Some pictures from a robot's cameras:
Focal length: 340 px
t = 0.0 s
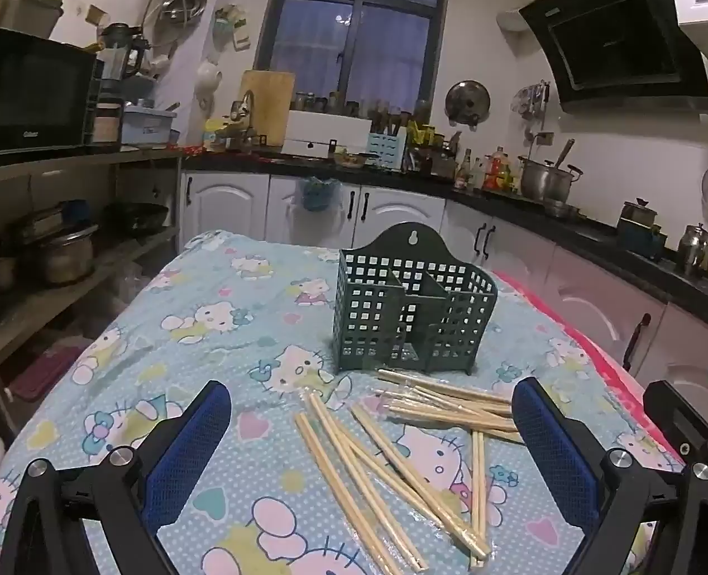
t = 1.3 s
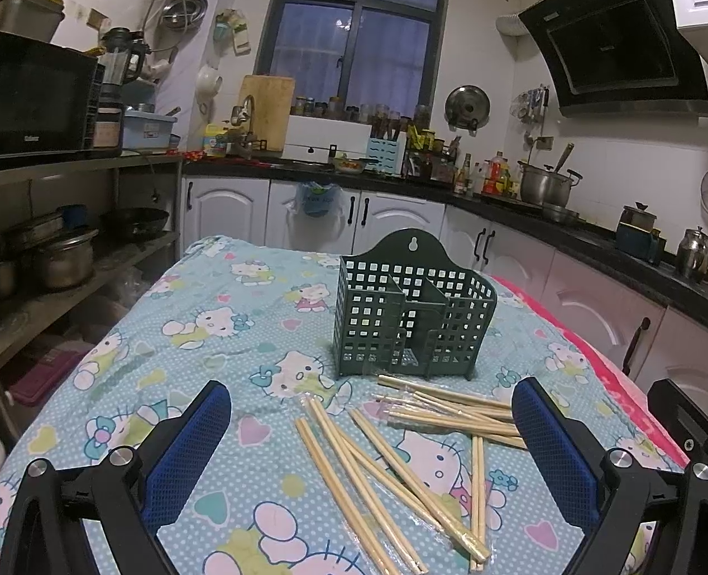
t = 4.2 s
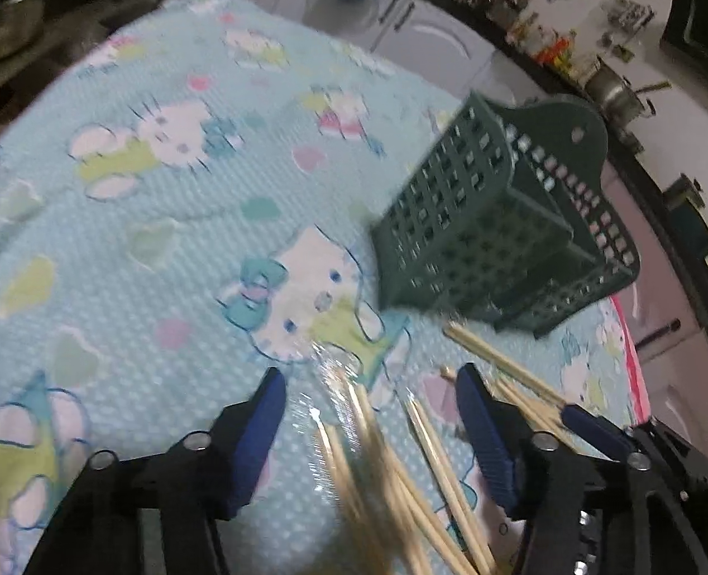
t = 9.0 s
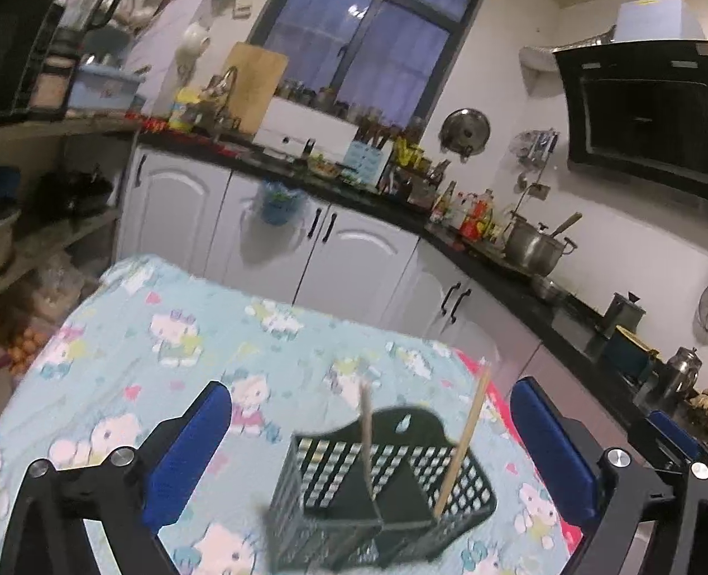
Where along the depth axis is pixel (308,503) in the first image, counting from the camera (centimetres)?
20.9 centimetres.

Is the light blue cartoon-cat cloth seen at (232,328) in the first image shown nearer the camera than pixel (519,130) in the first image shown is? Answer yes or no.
Yes.

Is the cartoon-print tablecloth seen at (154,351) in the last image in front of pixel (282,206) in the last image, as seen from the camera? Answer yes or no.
Yes.

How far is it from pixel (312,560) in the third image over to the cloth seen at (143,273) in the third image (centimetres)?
15.4 centimetres.

